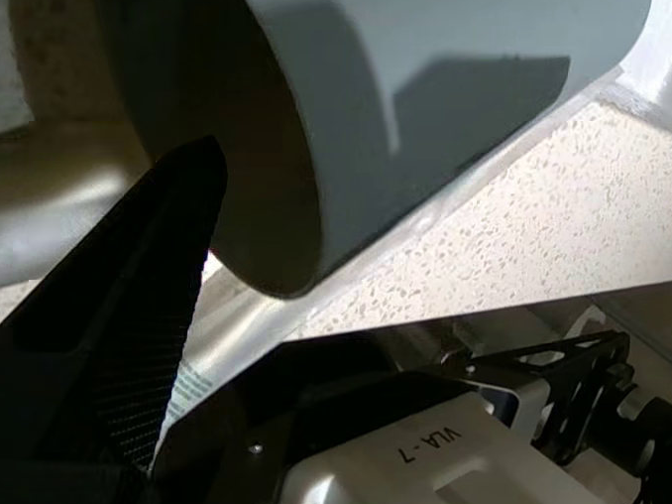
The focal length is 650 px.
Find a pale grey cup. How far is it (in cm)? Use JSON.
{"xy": [358, 15], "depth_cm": 9.5}
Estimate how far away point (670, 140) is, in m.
0.405
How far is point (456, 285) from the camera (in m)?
0.315
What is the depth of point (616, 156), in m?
0.359
